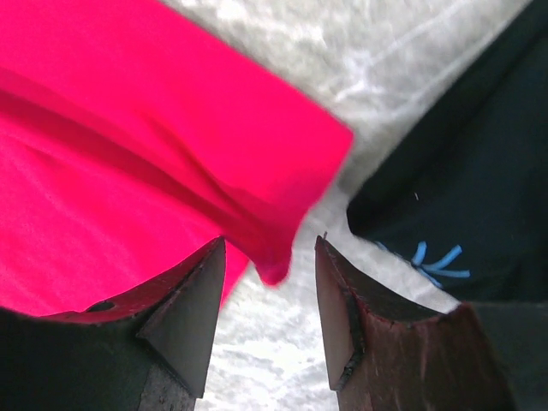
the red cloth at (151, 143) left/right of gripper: left
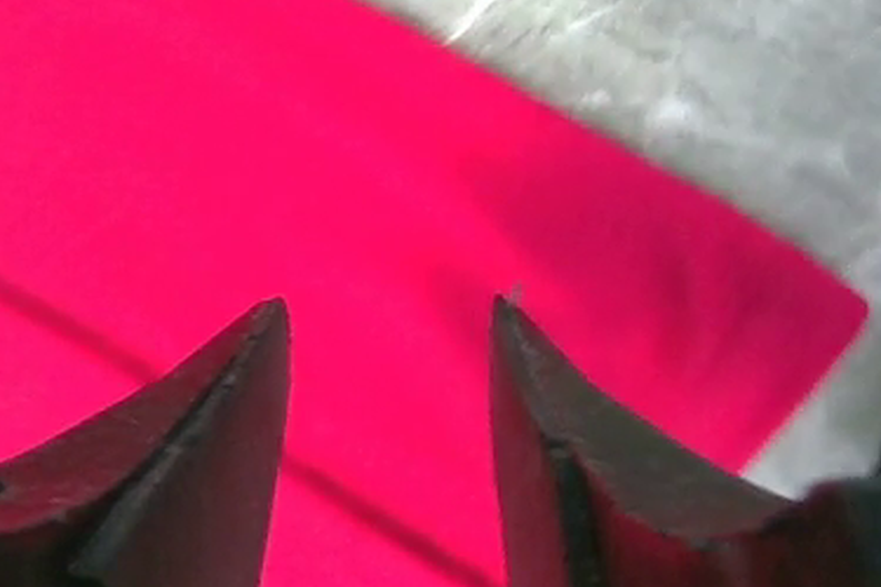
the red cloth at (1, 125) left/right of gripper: left
